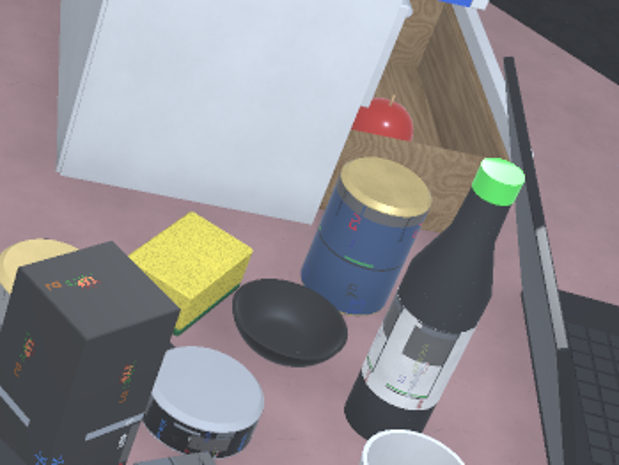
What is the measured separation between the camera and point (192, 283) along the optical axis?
116.7 centimetres

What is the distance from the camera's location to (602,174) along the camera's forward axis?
5.205 feet

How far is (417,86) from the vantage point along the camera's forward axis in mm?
1591

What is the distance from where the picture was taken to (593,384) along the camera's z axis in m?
1.28

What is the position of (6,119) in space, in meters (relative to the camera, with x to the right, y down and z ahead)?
(-0.260, -0.097, 1.333)

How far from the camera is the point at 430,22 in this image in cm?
159.0

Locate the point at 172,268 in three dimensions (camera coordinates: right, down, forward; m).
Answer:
(-0.102, 0.027, 1.173)

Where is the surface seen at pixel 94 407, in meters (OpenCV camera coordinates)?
(-0.122, 0.100, 0.890)

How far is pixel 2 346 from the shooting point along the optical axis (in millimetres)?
899

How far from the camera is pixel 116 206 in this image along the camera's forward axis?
1283mm

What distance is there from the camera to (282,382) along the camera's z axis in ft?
3.85

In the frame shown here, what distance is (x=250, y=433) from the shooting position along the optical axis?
1.09 metres
